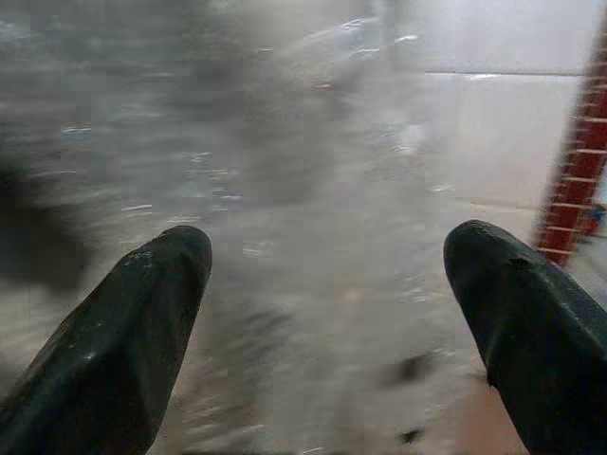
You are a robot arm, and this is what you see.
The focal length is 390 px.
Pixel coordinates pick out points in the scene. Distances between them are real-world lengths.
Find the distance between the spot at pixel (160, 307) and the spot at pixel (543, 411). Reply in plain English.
roughly 7.0 cm
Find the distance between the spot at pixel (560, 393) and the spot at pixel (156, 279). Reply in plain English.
roughly 7.2 cm
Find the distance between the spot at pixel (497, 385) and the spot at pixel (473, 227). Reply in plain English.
roughly 3.7 cm
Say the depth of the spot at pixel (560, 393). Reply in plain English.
About 6.2 cm from the camera.
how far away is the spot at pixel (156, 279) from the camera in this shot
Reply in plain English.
Looks like 7.2 cm.
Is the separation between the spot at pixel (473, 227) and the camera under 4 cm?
No.
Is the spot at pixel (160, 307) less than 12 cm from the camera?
Yes.
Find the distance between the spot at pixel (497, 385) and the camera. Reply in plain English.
Around 7.8 cm.
